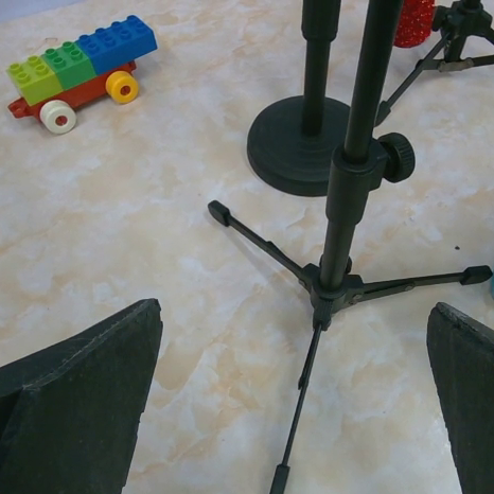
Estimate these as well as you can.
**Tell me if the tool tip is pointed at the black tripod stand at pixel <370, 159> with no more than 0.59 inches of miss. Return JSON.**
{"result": false}

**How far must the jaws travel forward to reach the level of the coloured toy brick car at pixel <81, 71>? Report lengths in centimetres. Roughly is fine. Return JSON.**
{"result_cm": 30}

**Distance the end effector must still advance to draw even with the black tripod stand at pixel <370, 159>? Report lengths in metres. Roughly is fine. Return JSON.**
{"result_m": 0.07}

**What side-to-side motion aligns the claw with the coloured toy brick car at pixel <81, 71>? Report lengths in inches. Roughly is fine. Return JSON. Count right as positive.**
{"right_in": -7}

